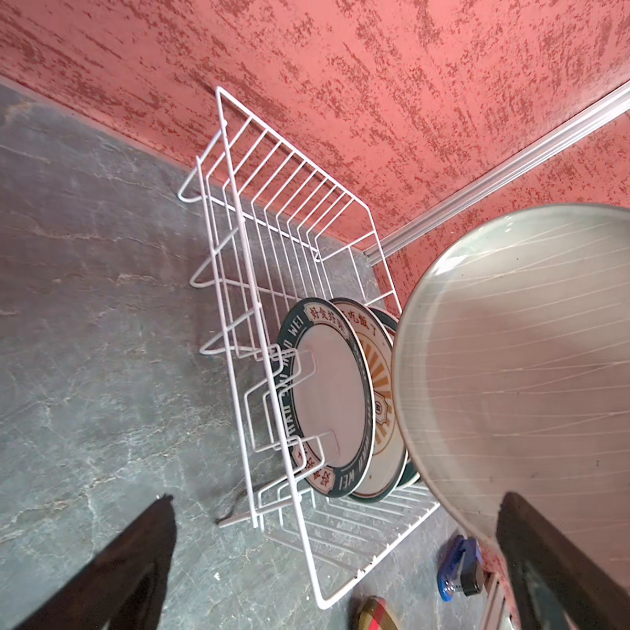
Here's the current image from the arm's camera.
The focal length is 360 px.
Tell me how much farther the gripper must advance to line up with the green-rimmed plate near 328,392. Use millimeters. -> 219 millimetres
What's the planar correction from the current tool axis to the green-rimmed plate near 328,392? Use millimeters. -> 8 millimetres left, 138 millimetres down
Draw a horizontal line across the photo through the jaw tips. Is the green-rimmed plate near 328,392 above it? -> yes
